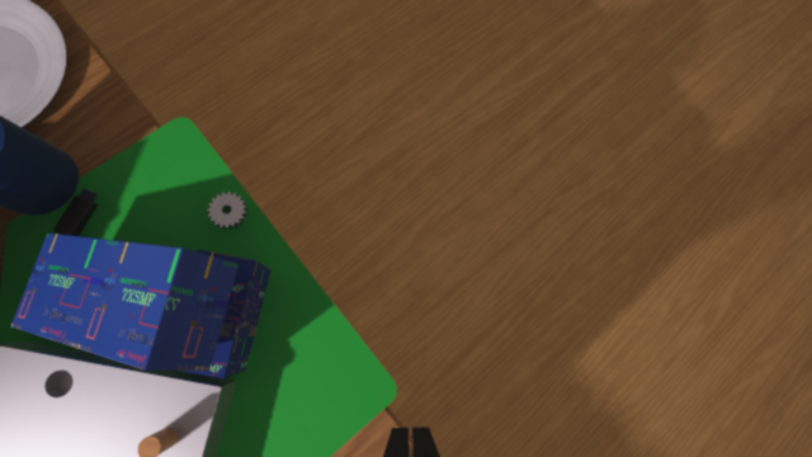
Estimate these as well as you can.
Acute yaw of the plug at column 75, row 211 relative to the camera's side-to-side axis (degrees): 68°
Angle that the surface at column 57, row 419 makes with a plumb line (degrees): 90°
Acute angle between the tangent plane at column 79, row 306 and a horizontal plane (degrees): 30°
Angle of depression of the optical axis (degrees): 76°
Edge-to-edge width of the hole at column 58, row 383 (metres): 0.020 m
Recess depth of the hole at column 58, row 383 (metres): 0.012 m
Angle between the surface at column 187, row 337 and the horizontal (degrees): 60°
